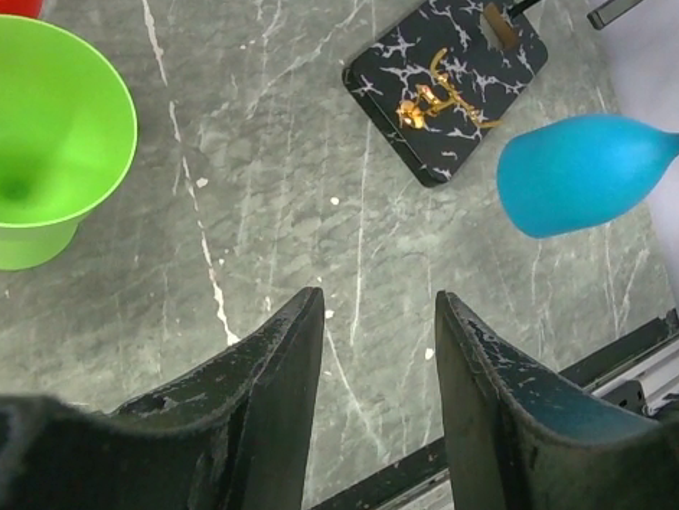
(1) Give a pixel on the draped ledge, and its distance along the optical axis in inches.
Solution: I can't find the draped ledge in this picture.
(2) Depth difference? the surface at 23,32 vs. the surface at 451,321. I need it in inches. Round it.
Solution: Measured from the camera, the surface at 23,32 sits behind the surface at 451,321 by 4 inches.
(3) Where in the image do you see a green flared plastic cup, and how far from the camera (in inches)?
Solution: 18,140, 12 inches
(4) Quick one: depth of the surface at 156,225 (inches)? Round it.
Solution: The surface at 156,225 lies at roughly 16 inches from the camera.
